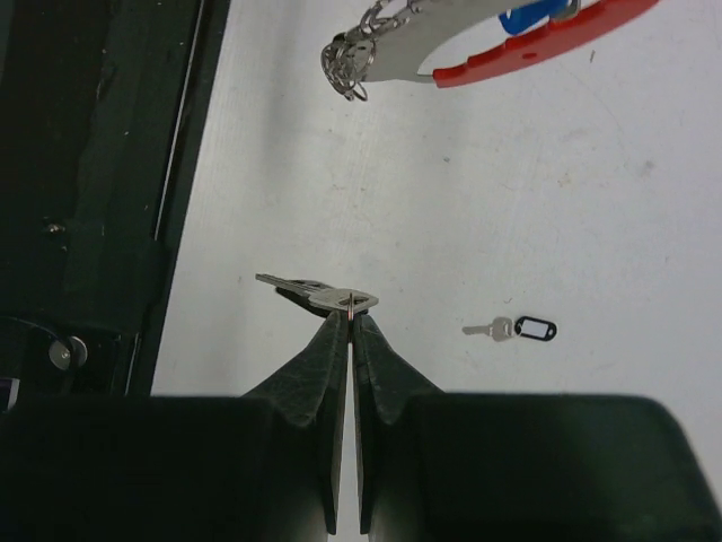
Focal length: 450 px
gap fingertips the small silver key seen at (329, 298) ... 14 mm
